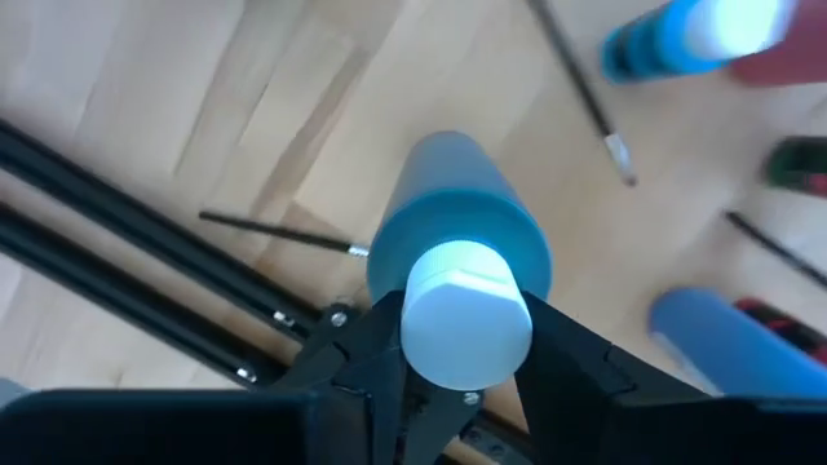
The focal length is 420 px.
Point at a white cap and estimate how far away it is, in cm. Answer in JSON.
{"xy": [467, 320], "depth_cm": 8.2}
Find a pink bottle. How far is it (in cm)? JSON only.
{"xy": [791, 63], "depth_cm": 20.3}
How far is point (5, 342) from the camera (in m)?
0.316
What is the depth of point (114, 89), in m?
0.261
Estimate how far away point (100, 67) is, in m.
0.258
